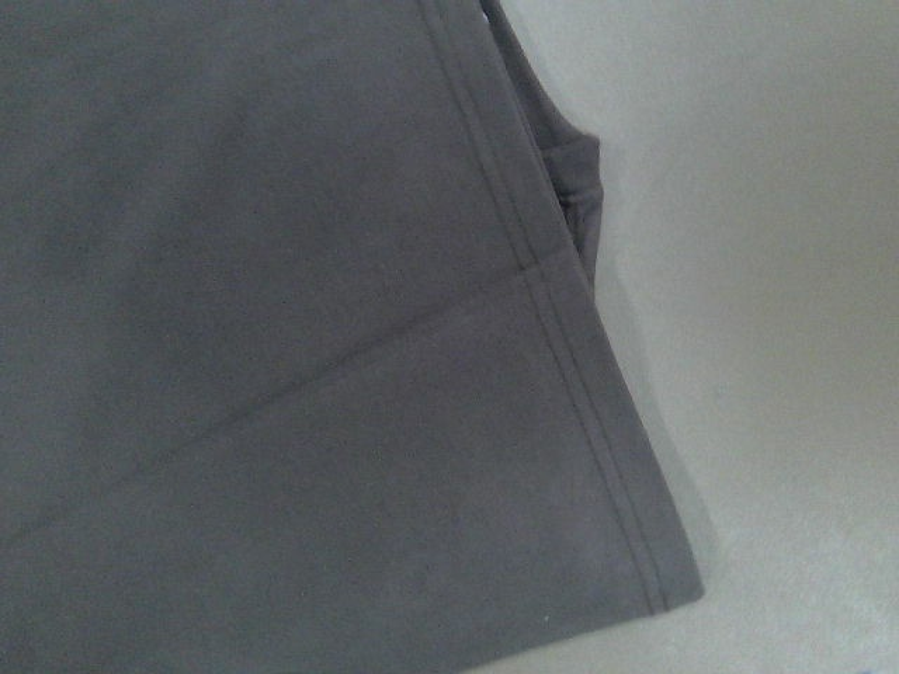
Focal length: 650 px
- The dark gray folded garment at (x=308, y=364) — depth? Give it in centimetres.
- 25.5 centimeters
